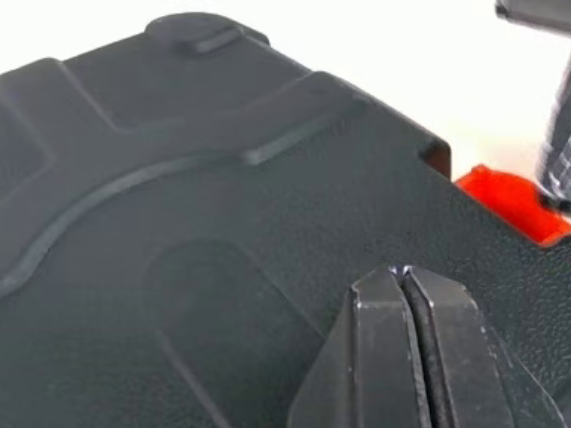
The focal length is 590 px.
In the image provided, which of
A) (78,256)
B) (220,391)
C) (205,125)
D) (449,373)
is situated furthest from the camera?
(205,125)

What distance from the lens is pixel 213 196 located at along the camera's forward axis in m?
0.132

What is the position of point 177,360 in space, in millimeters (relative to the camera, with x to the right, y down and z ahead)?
(-19, 26, 104)

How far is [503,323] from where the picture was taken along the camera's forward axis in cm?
10.3

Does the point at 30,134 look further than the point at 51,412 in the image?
Yes

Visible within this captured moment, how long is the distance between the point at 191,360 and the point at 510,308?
5.9 centimetres

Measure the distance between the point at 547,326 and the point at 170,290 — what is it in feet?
0.232

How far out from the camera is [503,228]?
118mm

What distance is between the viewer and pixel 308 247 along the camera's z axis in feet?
0.388

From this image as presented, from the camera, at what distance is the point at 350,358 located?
0.221 feet

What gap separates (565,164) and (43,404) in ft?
0.327

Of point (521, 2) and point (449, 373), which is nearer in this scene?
point (449, 373)

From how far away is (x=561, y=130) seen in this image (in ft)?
0.338

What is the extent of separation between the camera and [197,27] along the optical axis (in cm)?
19.2

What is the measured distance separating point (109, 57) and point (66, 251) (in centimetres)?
8.5

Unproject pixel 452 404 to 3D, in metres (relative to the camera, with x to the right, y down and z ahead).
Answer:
(0.018, 0.020, 0.059)

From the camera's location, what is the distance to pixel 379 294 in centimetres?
8.3

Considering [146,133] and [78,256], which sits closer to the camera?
[78,256]

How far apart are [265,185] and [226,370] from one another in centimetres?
4.7

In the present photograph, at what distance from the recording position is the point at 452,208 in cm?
12.3

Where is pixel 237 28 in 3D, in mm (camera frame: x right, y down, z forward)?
(-14, -58, 190)

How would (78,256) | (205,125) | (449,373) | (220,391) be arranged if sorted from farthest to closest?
1. (205,125)
2. (78,256)
3. (220,391)
4. (449,373)

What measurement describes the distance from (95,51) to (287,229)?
0.347ft
